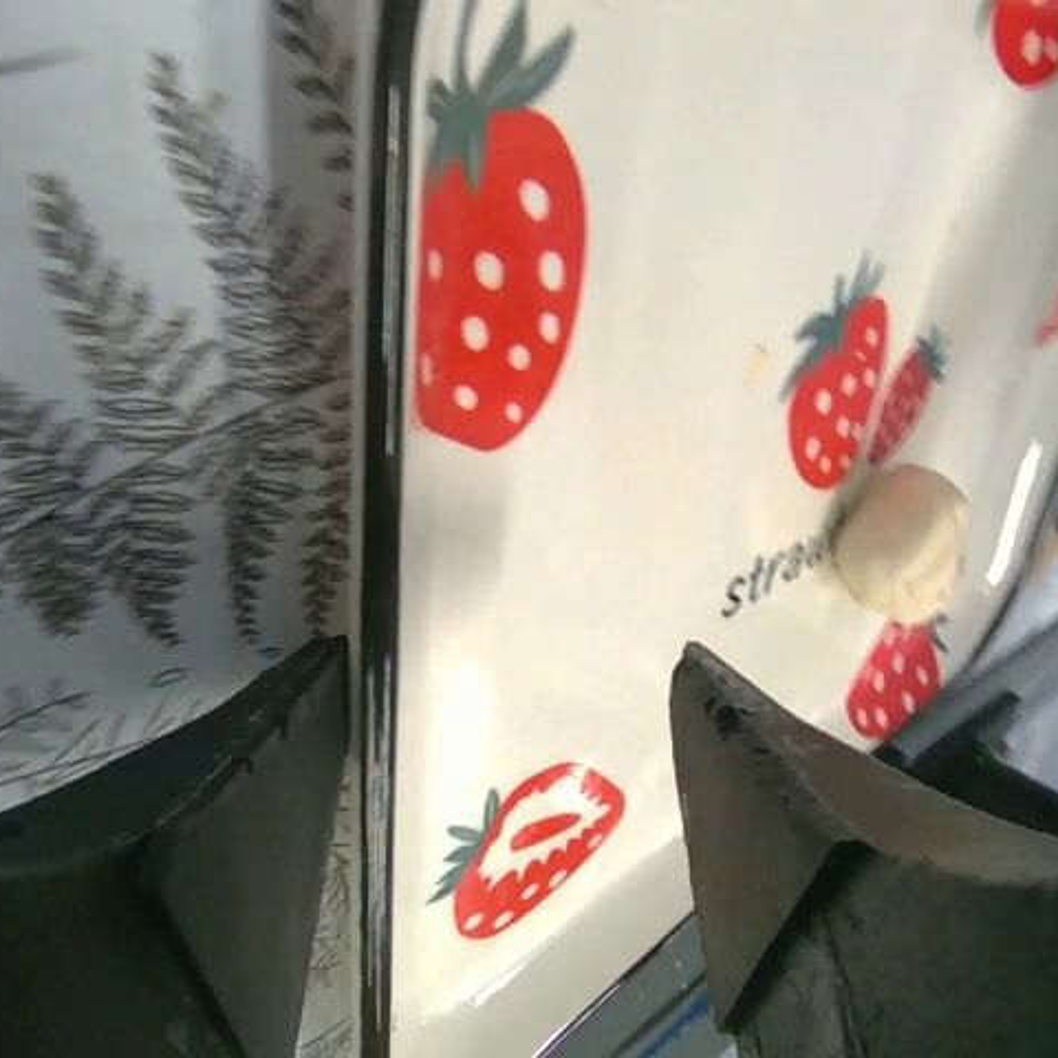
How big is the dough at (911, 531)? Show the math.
Real size ≈ 4.4 cm
Edges: (873, 609), (940, 474)
Size in the image = √((940 - 873)² + (609 - 474)²) = 151 px
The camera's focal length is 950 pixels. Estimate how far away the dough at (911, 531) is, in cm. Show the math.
Depth = focal length · real size / size in the image = 950 · 4.4 / 151 = 27.7 cm
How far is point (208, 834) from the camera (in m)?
0.079
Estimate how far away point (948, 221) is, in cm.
25.5
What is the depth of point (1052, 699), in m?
0.705
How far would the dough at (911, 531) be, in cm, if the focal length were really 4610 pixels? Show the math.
Depth = focal length · real size / size in the image = 4610 · 4.4 / 151 = 134.3 cm
